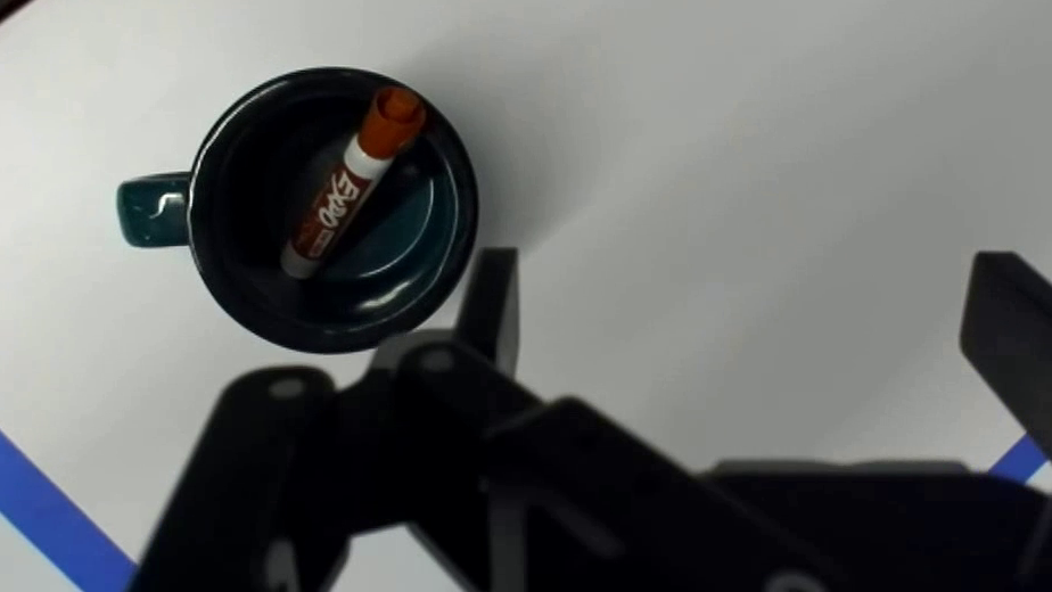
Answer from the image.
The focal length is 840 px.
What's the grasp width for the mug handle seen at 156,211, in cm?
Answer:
2.4 cm.
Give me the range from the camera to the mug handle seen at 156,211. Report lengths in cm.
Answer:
30.4 cm.
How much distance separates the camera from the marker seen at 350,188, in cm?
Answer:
31.7 cm.
